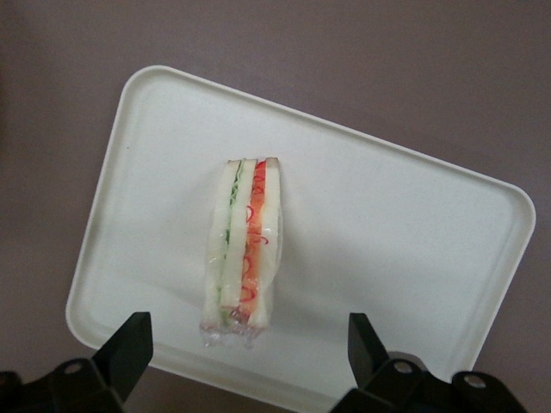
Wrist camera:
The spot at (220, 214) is 5 centimeters above the table.
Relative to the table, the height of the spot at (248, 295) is 9 centimeters.
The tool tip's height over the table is 15 centimeters.
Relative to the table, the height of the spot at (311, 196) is 0 centimeters.
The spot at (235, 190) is 3 centimeters above the table.
